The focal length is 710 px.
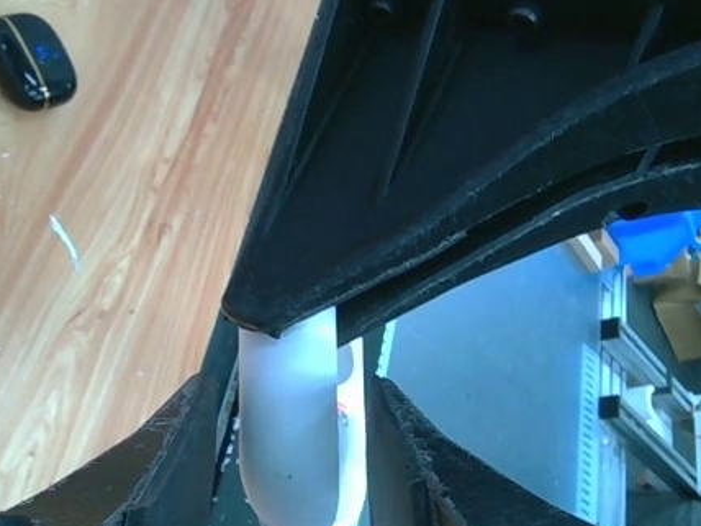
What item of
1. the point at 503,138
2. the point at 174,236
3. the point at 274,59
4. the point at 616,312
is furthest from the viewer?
the point at 616,312

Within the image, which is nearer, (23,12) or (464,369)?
(23,12)

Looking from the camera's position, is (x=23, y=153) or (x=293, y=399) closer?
(x=293, y=399)

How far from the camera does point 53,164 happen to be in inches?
15.68

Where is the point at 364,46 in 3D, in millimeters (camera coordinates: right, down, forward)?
(3, -46, 155)

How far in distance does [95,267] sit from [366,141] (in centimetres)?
29.8

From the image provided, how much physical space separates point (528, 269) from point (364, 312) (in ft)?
2.270

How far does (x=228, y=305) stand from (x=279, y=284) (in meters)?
0.012

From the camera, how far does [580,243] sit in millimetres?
902

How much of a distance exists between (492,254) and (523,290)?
0.660 metres

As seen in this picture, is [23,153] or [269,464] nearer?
[269,464]

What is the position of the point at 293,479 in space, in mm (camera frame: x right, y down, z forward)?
(-11, 43, 138)

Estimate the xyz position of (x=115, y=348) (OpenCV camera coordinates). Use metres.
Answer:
(-0.136, 0.049, 0.398)

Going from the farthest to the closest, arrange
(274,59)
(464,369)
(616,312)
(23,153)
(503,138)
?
(616,312), (464,369), (274,59), (23,153), (503,138)

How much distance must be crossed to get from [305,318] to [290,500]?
0.121 ft

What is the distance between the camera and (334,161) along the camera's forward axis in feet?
0.483

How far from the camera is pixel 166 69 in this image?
481mm

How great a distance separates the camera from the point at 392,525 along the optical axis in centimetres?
10.6

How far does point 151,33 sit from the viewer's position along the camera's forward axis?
479 mm

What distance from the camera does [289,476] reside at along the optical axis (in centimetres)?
13.8

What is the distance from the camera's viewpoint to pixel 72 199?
0.401 metres

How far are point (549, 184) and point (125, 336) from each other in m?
0.322

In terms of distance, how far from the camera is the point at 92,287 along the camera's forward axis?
397 millimetres
